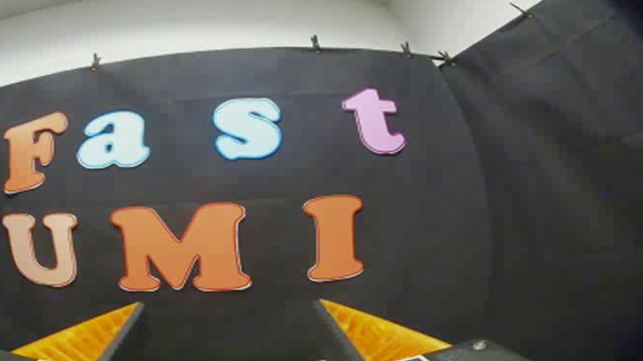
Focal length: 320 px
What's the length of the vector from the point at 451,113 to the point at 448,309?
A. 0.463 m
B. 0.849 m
B
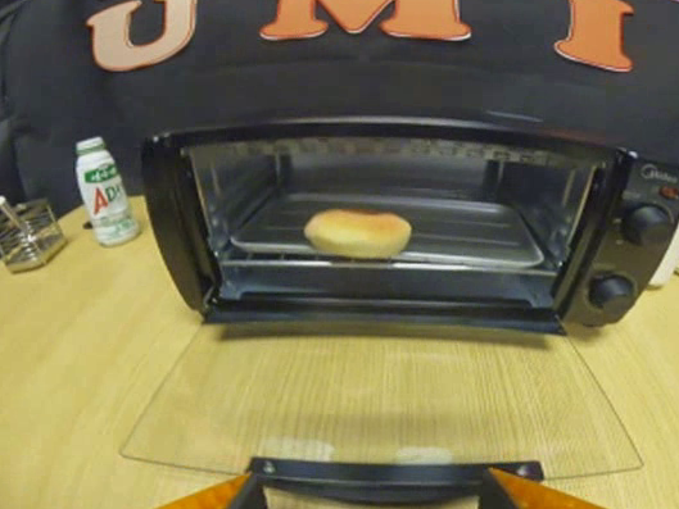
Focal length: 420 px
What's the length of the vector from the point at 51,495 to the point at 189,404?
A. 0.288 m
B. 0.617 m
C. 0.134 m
C
